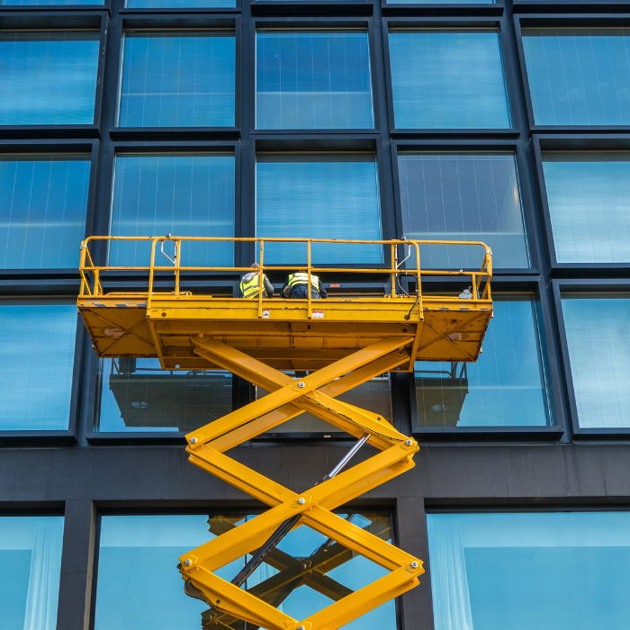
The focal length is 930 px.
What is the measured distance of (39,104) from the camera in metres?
21.3

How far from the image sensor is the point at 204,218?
65.8ft

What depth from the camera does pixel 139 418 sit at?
17734 mm

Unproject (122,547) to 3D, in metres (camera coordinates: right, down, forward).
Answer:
(-3.50, 4.24, 16.94)

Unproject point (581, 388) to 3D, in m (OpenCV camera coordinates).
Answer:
(5.27, 1.45, 18.47)

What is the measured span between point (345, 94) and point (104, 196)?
19.9 ft

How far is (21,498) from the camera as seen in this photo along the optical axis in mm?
16831

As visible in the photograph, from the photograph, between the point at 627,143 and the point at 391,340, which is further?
the point at 627,143

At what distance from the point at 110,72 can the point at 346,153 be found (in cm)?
583

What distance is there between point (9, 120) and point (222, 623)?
12.2m

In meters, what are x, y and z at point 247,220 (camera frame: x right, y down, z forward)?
(-1.42, -2.01, 19.72)

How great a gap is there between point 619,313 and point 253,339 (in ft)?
25.9

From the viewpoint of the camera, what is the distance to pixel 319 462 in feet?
56.7

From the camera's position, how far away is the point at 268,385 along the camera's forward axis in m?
16.2

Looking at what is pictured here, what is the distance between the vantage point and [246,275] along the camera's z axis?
1705 cm

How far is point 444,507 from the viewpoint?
682 inches

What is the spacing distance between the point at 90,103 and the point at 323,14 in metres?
6.00

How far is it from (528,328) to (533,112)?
5.37m

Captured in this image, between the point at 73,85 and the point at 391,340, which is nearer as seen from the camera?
the point at 391,340

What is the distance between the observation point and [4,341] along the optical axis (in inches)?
732

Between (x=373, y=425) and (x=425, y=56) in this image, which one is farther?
(x=425, y=56)
